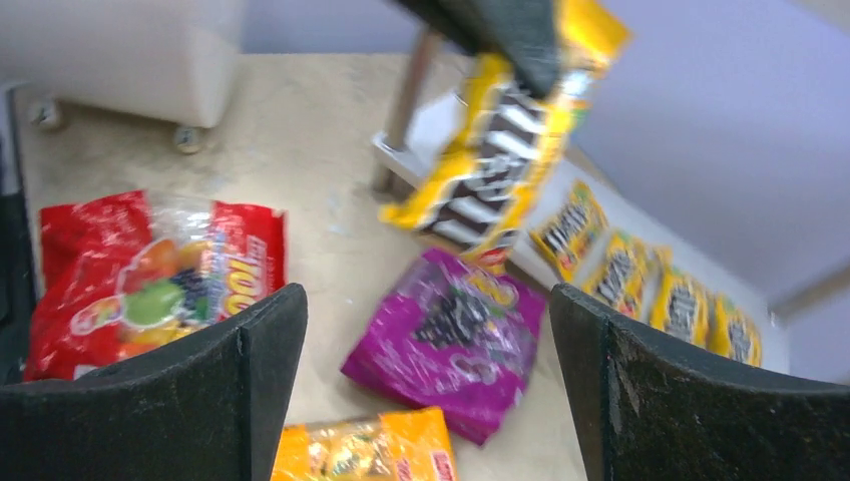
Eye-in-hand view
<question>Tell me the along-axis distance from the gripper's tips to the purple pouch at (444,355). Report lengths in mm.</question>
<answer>74 mm</answer>
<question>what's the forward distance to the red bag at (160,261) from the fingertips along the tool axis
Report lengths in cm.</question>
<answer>10.5 cm</answer>
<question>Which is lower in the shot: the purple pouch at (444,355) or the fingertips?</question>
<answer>the purple pouch at (444,355)</answer>
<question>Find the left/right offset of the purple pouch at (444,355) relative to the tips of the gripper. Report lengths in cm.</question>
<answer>right by 1.1 cm</answer>
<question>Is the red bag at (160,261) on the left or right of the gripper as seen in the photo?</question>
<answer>left</answer>
